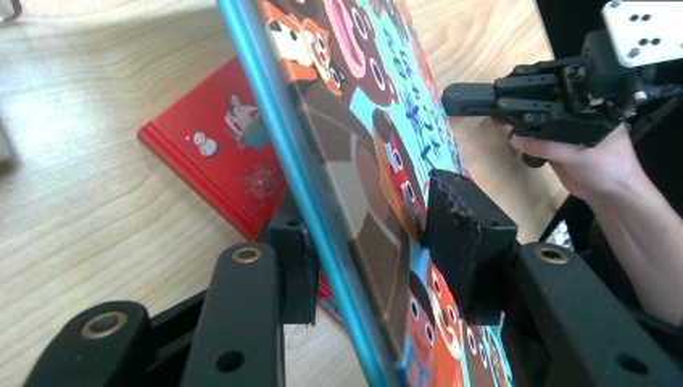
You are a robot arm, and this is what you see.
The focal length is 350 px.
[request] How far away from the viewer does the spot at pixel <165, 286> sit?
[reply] 18.0 centimetres
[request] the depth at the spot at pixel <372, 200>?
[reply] 9.2 centimetres
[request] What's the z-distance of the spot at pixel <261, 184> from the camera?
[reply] 20.4 centimetres
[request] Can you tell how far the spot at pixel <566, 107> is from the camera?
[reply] 27.1 centimetres
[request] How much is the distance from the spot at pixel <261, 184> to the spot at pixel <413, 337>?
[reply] 14.0 centimetres
